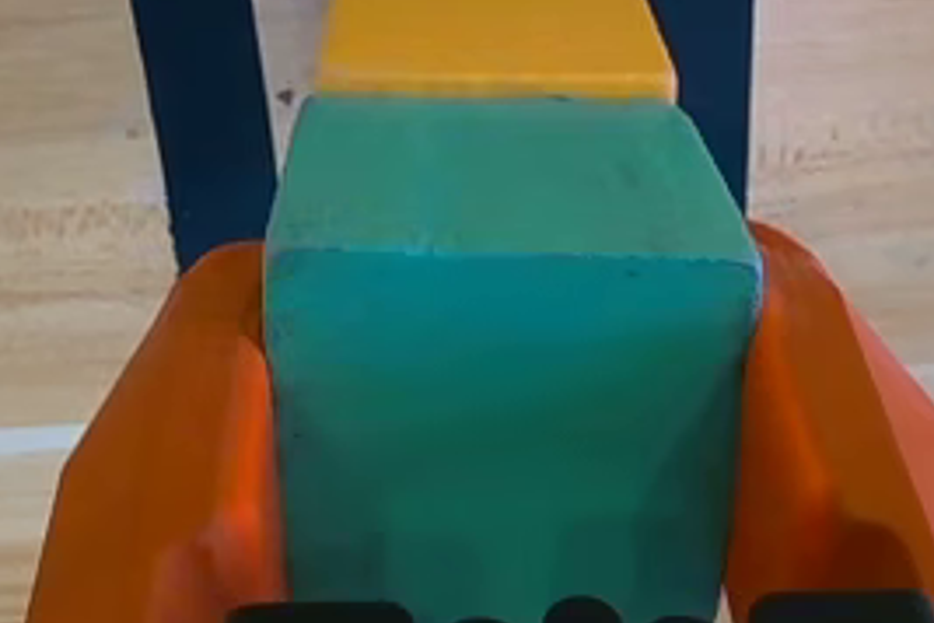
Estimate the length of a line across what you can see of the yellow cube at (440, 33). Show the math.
True size ≈ 3.8 cm
Edges: (323, 33), (659, 33)
Size in the image = 659 - 323 = 336 px
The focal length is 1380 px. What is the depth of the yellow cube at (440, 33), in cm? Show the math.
Depth = focal length × true size / size in the image = 1380 × 3.8 / 336 = 15.6 cm
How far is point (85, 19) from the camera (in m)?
0.227
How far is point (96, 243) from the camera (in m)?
0.248
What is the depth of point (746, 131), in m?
0.236
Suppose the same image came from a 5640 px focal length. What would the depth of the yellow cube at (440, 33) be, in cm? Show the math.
Depth = focal length × true size / size in the image = 5640 × 3.8 / 336 = 63.8 cm
